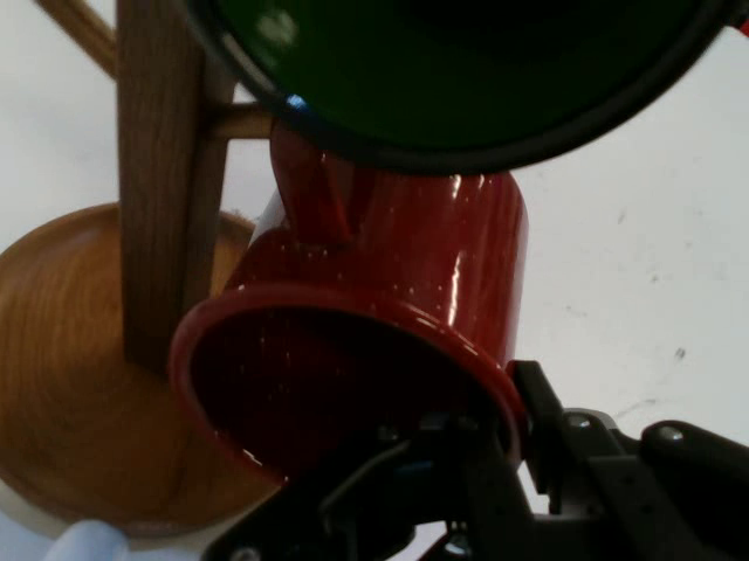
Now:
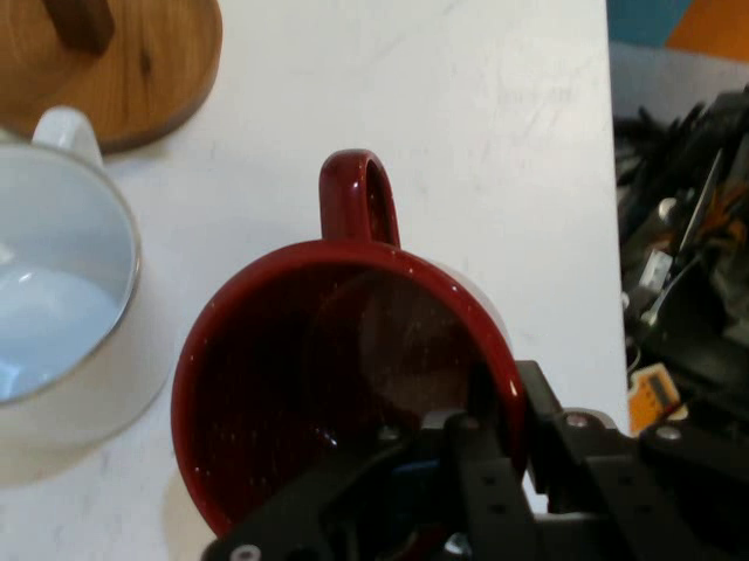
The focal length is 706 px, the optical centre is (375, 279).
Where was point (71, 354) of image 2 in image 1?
out of view
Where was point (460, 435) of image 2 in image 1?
on the gripper
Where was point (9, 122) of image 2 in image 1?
[5, 463]
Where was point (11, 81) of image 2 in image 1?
[31, 397]
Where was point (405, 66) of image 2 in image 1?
hidden
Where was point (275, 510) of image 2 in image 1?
on the gripper
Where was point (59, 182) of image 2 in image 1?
out of view
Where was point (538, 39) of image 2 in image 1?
hidden
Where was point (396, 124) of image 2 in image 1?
out of view
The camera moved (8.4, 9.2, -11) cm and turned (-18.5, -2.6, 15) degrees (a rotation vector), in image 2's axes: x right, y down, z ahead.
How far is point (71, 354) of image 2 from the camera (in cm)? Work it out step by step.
Same point in image 1: out of view, so can't triangulate
Estimated depth ≈ 34.1 cm
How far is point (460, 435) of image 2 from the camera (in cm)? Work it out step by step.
Same point in image 1: it moves with the camera, so can't triangulate
Estimated depth ≈ 13.3 cm
